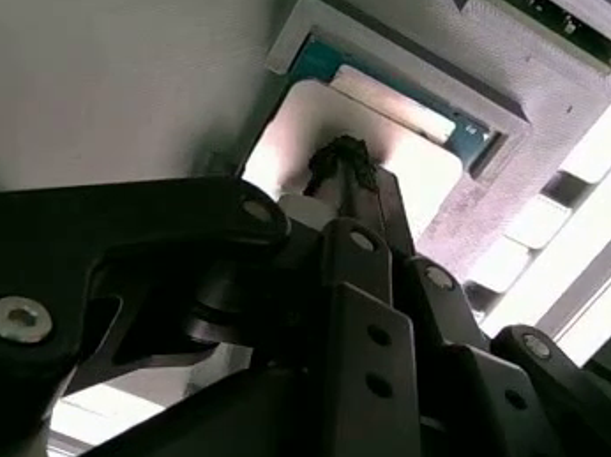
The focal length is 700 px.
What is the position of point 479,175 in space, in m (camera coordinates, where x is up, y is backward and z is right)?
(0.012, -0.157, 0.039)

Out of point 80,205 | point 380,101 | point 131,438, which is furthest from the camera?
point 380,101

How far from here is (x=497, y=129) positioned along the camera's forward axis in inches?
6.04

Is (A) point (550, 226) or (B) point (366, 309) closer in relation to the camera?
(B) point (366, 309)

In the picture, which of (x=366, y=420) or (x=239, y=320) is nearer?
(x=366, y=420)

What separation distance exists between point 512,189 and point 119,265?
0.11m

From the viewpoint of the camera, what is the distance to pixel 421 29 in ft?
0.51

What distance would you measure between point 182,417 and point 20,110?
116 millimetres

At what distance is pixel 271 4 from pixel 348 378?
0.10 metres

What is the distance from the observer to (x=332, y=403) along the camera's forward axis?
7.9 cm

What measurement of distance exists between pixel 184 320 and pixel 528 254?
0.12 metres

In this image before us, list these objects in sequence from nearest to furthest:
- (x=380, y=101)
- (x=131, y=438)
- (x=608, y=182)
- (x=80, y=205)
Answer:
(x=131, y=438) < (x=80, y=205) < (x=380, y=101) < (x=608, y=182)

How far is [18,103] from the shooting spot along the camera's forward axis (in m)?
0.17

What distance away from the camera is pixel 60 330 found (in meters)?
0.08

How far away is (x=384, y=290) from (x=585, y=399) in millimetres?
37

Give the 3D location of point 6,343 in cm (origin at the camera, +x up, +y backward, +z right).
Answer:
(-1.2, -7.1, -3.1)

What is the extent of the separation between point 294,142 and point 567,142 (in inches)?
2.61

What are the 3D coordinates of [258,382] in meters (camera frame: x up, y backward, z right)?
(-0.019, -0.088, -0.006)

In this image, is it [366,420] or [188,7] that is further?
[188,7]

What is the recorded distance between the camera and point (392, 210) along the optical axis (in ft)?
0.48

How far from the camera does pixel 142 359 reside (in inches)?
4.26

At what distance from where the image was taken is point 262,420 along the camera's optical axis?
0.267ft

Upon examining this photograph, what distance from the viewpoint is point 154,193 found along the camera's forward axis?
0.353 ft
